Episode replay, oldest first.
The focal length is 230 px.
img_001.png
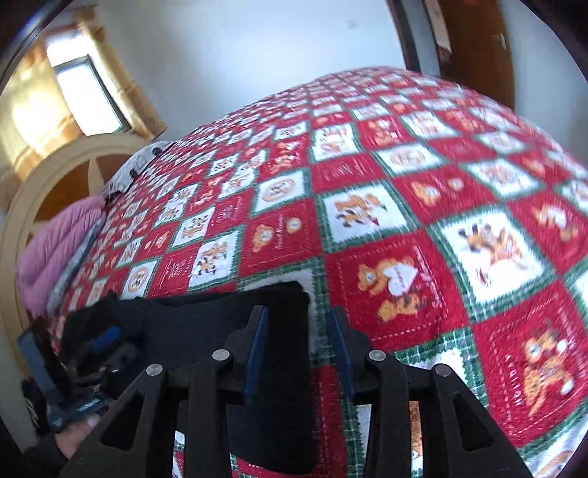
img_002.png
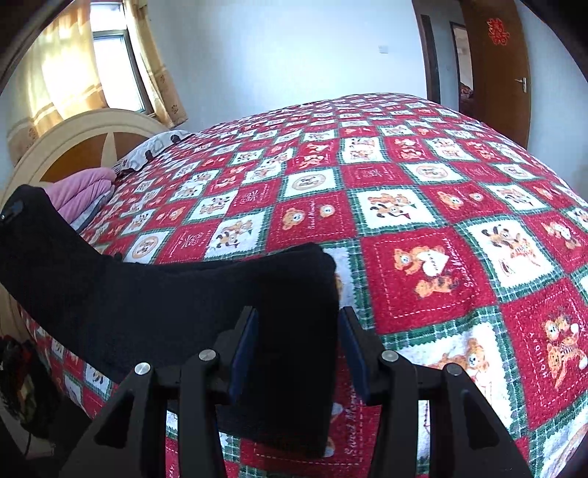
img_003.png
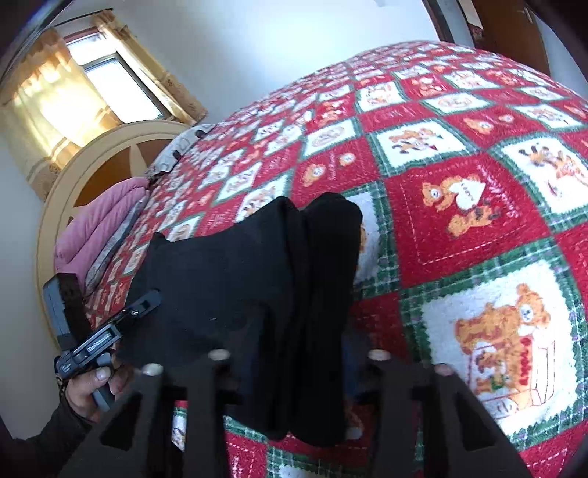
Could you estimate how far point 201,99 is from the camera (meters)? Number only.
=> 1.93
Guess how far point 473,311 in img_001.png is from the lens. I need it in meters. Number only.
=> 0.11
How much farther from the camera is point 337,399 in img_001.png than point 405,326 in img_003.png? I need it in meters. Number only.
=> 0.03
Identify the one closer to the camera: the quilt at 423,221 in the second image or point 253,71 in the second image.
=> quilt at 423,221 in the second image
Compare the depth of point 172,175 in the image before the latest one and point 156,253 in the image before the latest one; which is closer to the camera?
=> point 156,253 in the image before the latest one
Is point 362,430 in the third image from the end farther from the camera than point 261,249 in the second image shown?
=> nope
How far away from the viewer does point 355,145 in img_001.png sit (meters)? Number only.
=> 0.35
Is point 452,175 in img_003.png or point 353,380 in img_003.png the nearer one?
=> point 353,380 in img_003.png
